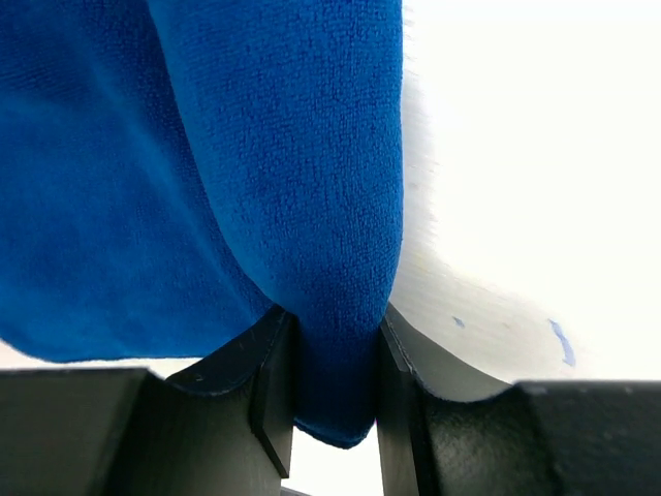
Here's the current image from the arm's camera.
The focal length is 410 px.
How much distance separates the camera from the spot at <523, 44>? In cm, please. Leave out the unit.
13.0
How much distance separates the camera from the spot at <259, 315>? In cm, please. Leave out the unit.
14.9
How much distance separates the camera from the spot at <611, 209>? In cm, please. Leave out the unit.
14.8
How much distance separates the camera from the spot at <307, 101>? In cm, please. Leave out the unit.
10.3
How much distance separates the camera from the spot at <548, 244>? In cm, please. Leave out the unit.
15.5
How much distance separates the camera from the spot at <398, 382>? In cm, please. Leave out the unit.
7.9
how about the spot at <383, 310>, is it farther than 5.5 cm from the camera
Write 1 for yes and 0 for no.
1
Measure the straight-line distance from the spot at <259, 315> to the spot at <548, 244>. In cm, please. Leave out the unit.
11.3
